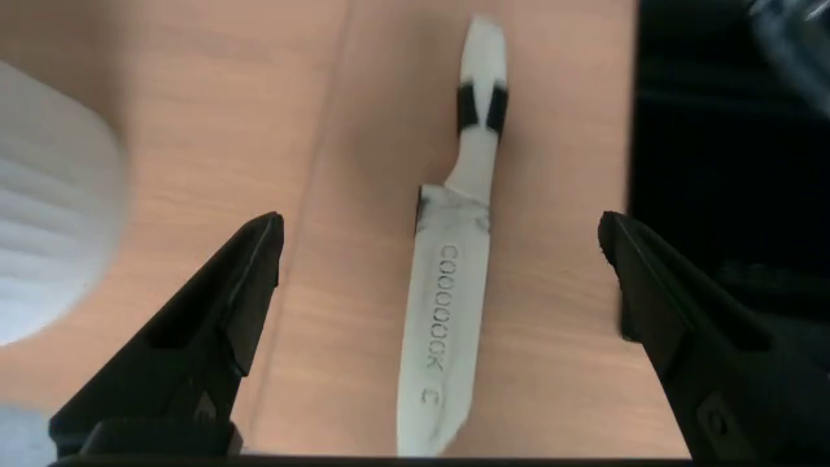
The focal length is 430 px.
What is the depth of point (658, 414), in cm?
21.0
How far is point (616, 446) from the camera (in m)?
0.209
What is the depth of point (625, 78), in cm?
24.5
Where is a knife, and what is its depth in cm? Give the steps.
Pixel: (446, 323)
Edges: (415, 233), (489, 242)
Size in the image = sqrt((489 - 415)^2 + (242 - 233)^2) = 75 px
Physical size ≈ 3.9 cm
Distance = focal length * physical size / size in the image = 430 * 3.9 / 75 = 22.4 cm
